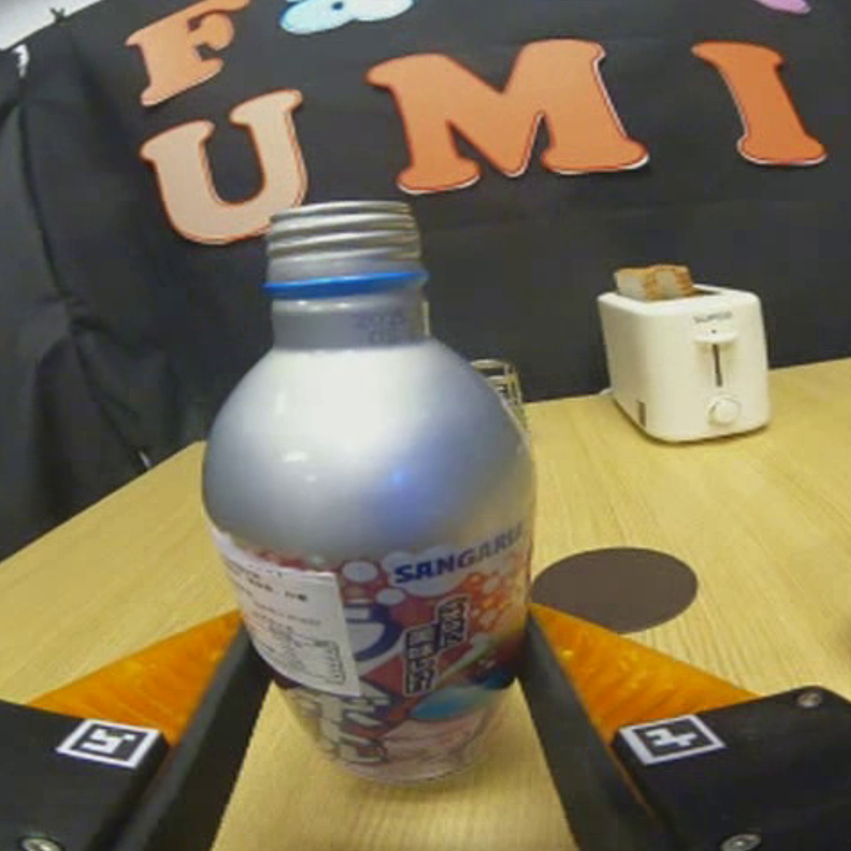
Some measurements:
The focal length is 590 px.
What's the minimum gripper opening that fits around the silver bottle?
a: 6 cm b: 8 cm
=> a: 6 cm
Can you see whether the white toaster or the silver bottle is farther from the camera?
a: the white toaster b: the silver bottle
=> a: the white toaster
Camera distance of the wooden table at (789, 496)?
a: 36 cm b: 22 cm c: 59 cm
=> a: 36 cm
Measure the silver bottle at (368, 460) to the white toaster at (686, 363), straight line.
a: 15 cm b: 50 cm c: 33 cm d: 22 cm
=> b: 50 cm
